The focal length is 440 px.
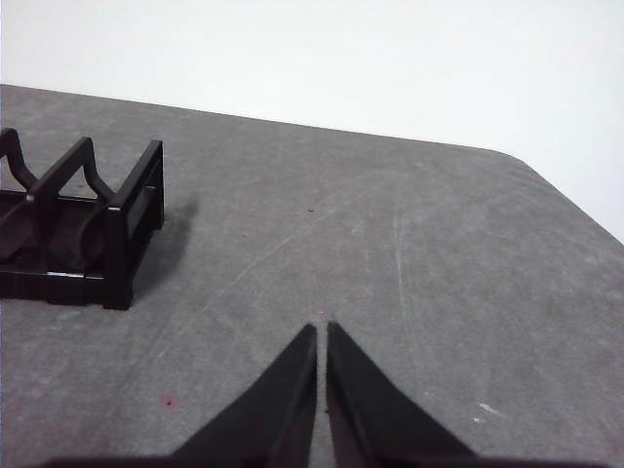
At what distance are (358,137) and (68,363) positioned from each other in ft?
1.80

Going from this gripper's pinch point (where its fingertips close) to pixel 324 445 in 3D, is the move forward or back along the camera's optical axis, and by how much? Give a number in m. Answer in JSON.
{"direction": "forward", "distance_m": 0.112}

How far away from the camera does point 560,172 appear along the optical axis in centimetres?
78.4

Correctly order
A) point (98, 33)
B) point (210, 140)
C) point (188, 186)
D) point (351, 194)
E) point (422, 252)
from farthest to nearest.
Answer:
point (98, 33), point (210, 140), point (351, 194), point (188, 186), point (422, 252)

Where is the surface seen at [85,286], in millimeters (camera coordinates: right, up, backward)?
(-155, -35, -292)

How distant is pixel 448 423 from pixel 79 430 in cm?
20.2

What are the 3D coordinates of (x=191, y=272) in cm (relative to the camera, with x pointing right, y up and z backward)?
(-10.0, -3.1, -34.5)

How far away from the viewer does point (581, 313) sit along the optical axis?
0.39 metres

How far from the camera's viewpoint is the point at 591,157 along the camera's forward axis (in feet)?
2.53

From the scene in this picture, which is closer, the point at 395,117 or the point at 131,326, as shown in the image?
the point at 131,326

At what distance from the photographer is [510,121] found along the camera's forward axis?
73.2 cm

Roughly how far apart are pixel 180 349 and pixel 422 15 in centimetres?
58.9

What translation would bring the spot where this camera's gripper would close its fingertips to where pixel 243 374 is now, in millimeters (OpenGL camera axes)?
(-48, -57, -146)

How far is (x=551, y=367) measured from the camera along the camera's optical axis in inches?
12.60

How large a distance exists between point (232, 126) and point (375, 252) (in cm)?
34.9

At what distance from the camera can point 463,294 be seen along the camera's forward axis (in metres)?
0.38

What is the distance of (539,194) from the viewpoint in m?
0.62

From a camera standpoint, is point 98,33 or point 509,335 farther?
point 98,33

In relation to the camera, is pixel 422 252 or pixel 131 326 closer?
pixel 131 326

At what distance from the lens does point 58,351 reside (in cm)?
26.1

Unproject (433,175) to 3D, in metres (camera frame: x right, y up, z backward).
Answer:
(0.158, 0.079, -0.614)

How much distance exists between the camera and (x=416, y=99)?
0.71 meters

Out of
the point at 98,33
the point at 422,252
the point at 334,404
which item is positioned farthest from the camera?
the point at 98,33

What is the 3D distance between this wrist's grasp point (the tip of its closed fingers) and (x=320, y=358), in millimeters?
173

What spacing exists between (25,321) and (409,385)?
0.24 meters

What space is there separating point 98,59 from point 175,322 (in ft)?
1.73

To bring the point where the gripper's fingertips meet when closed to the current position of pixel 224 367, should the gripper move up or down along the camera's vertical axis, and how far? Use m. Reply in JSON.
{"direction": "down", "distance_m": 0.053}
